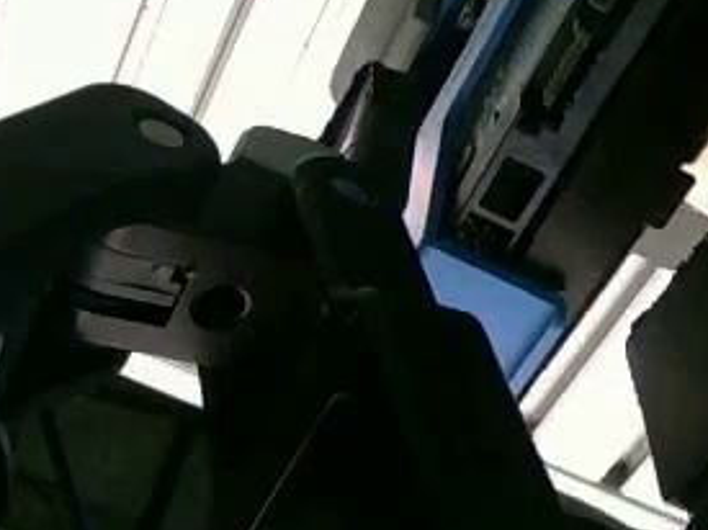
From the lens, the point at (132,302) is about 4.0 inches away.
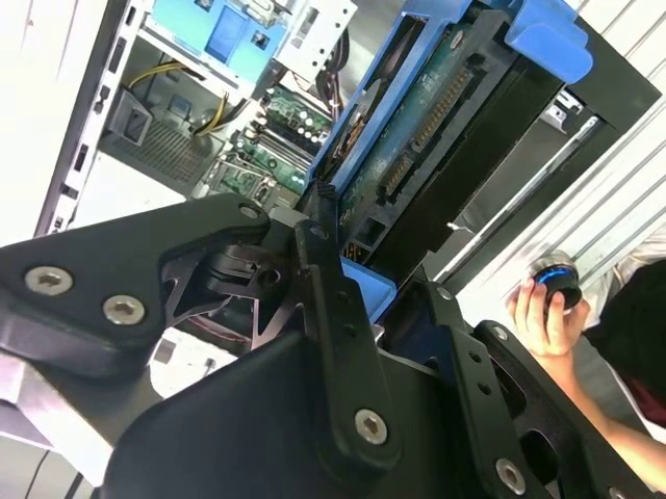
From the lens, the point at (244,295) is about 4.4 inches away.
